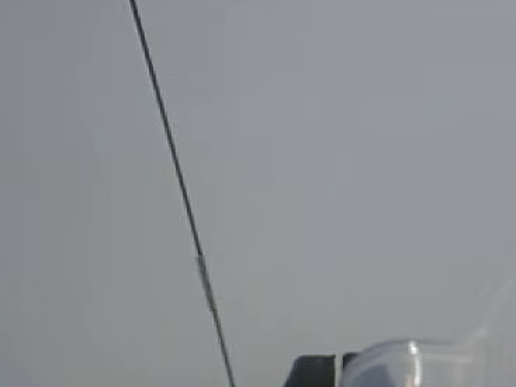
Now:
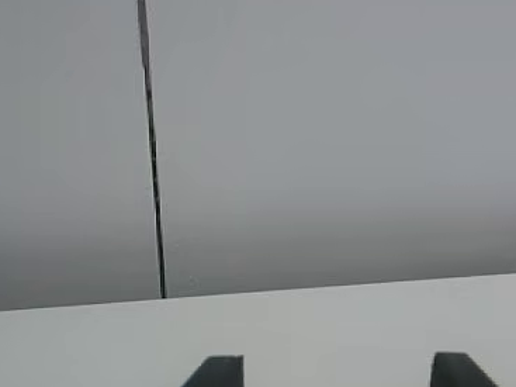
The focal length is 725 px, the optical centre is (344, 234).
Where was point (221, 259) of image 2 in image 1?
out of view
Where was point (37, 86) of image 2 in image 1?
[115, 354]
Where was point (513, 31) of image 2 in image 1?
out of view
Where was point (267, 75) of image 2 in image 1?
[320, 314]
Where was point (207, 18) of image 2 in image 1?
[252, 274]
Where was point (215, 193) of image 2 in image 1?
out of view
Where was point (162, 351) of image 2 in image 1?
out of view
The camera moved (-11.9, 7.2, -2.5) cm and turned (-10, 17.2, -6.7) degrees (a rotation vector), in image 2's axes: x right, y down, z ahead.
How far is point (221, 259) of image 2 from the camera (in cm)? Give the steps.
In image 1: out of view, so can't triangulate
Estimated depth ≈ 61.0 cm
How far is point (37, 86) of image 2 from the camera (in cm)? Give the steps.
In image 1: (115, 354)
Lens distortion: small
With the camera's turn undone = (115, 354) rotated by (10, -17.2, 6.7) degrees = (-161, 189)
Parallax in x = -161 − 37 = -198 px
Pixels from centre = -161 − 344 = -505 px
Depth = (focal length × move right − pixels from centre × move ahead) / parallax = (725 × (-11.9) − (-505) × (-2.5)) / (-198) = (-8627.5 − 1262.5) / (-198) = -9890 / (-198) = 49.9 cm
